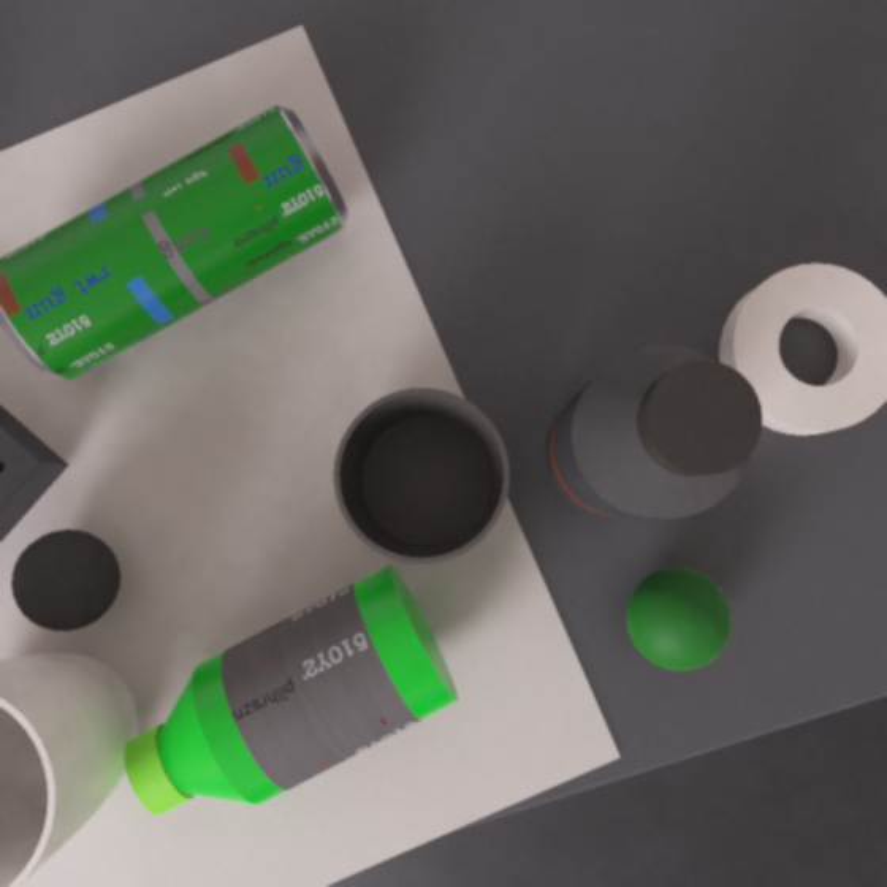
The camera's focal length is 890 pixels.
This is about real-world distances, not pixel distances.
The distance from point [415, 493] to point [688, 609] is 4.6in.
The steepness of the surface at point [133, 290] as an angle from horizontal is 39°.
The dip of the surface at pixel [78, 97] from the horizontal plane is 0°.
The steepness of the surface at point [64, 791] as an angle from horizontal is 90°.
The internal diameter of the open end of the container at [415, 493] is 2.3in.
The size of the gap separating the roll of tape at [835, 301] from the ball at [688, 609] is 2.7in.
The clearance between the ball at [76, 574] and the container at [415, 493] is 3.8in.
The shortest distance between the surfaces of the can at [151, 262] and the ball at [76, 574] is 2.3in.
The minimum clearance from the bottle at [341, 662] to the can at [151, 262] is 4.8in.
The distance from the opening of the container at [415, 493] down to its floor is 2.2in.
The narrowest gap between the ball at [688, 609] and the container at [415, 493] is 2.5in.
